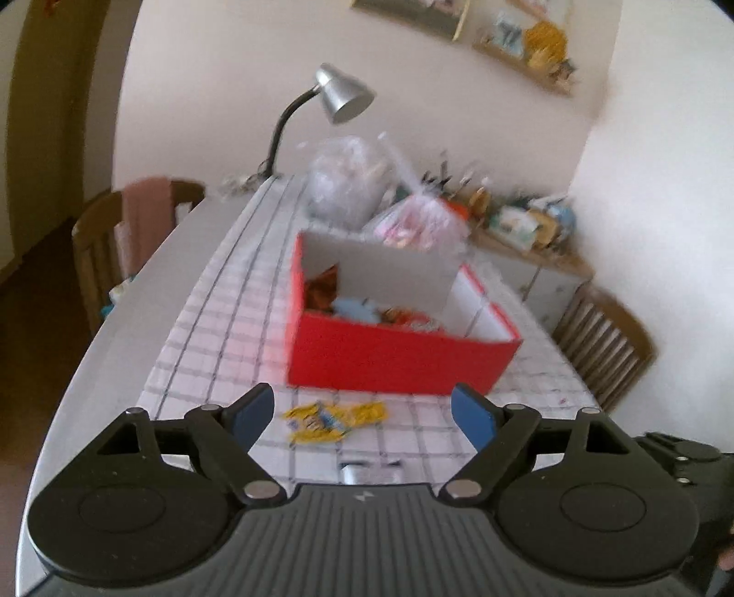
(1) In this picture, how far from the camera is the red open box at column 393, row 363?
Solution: Approximately 37.1 cm
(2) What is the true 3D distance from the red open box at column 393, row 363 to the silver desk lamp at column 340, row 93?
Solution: Approximately 70.5 cm
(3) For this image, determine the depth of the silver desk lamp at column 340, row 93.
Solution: Approximately 74.1 cm
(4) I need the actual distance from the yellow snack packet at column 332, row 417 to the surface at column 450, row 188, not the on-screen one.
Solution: Approximately 106.0 cm
